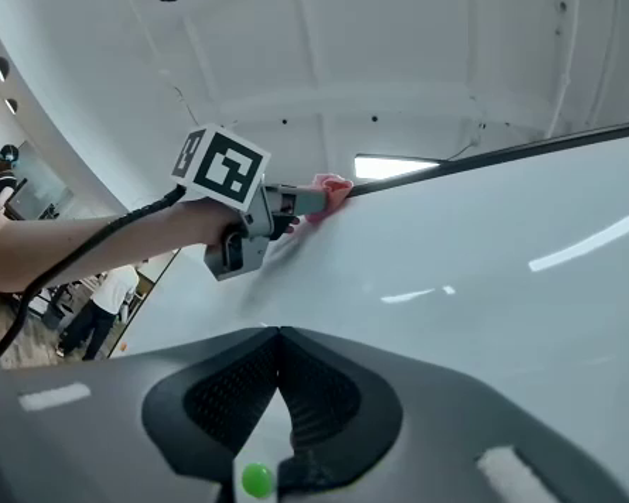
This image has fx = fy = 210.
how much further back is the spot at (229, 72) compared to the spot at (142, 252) 1.74 m
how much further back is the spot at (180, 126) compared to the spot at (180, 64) 0.97 m
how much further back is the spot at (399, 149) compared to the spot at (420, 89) 0.60 m
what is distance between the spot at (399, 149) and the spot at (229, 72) 2.24 m
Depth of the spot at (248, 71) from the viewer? 1.88 m
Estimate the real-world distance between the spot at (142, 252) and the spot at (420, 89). 2.38 m
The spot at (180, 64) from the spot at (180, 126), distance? 1.17 m
